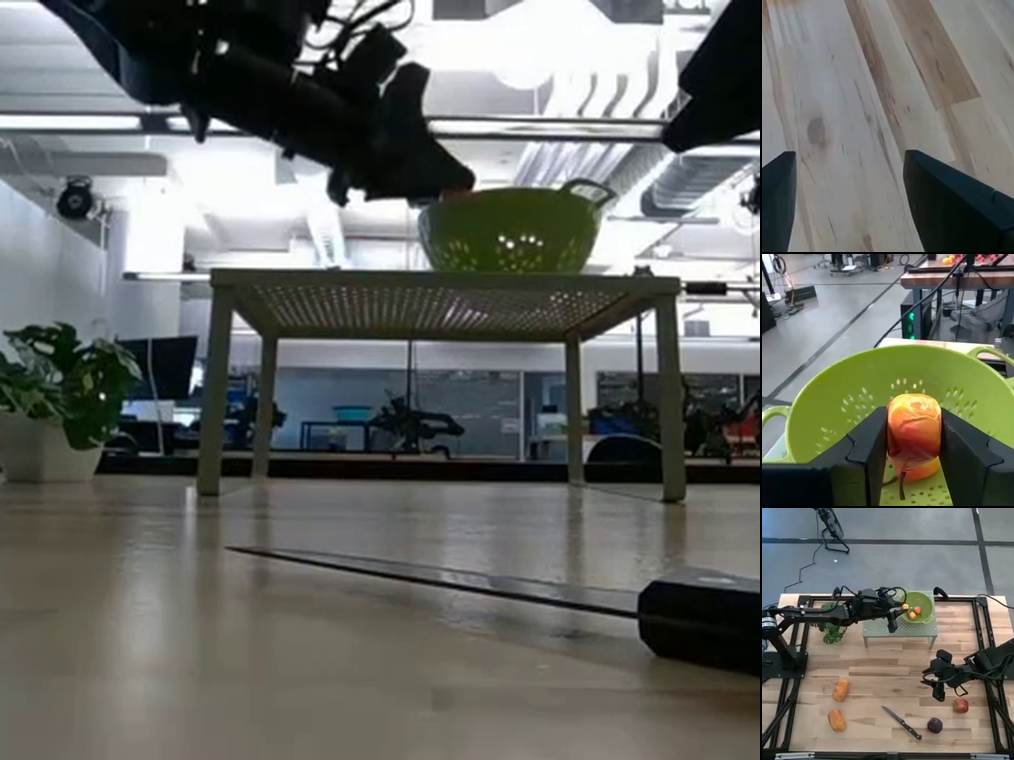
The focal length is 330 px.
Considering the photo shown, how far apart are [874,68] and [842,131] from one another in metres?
0.074

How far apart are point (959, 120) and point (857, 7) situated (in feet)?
0.554

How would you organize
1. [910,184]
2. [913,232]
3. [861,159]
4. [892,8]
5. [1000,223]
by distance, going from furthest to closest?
1. [892,8]
2. [861,159]
3. [913,232]
4. [910,184]
5. [1000,223]

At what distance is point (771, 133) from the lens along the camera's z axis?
29.8 centimetres

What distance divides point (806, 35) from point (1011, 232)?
0.325m

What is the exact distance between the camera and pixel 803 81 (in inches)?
12.68

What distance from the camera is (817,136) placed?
0.979 feet

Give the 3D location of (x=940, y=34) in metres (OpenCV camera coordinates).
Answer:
(0.052, -0.095, 0.349)

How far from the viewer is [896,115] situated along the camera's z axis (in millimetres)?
310

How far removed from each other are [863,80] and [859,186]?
4.13 inches

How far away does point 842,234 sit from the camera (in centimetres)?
26.6

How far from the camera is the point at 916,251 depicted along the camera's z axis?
264mm

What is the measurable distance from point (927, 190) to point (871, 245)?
19.0cm

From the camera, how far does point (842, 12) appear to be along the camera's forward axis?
0.360 metres

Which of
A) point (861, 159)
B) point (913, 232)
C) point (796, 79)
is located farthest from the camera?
point (796, 79)

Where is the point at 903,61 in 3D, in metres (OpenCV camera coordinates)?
(0.014, -0.065, 0.334)

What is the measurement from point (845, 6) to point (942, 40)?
114 mm

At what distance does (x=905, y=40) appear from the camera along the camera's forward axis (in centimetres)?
34.5

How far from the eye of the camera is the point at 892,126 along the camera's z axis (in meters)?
0.305

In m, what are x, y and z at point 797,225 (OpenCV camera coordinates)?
(-0.074, 0.082, 0.267)

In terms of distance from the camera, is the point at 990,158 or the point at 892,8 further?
the point at 892,8

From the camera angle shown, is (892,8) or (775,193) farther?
(892,8)
